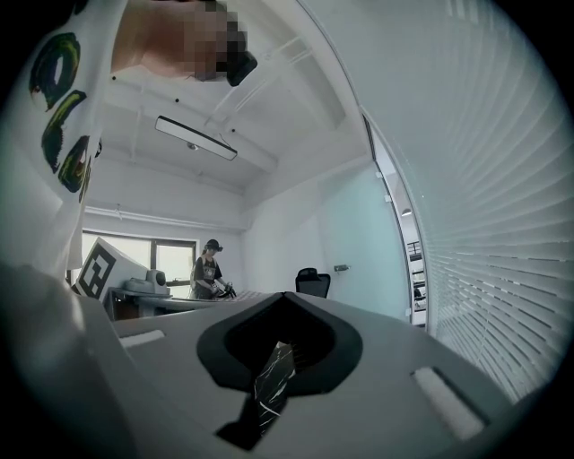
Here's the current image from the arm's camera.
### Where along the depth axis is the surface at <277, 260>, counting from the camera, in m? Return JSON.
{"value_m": 2.485}

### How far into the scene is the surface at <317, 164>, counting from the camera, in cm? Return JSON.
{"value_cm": 220.5}

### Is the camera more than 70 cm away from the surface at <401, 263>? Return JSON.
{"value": true}

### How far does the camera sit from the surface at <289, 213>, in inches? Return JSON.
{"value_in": 96.3}

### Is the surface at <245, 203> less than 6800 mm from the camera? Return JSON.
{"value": true}

